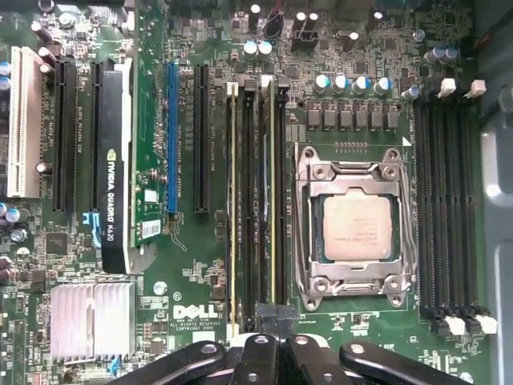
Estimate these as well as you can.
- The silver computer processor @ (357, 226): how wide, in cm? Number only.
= 4.4
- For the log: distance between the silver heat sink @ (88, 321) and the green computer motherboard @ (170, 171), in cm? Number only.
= 9.7
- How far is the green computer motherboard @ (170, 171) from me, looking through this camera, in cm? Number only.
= 19.0
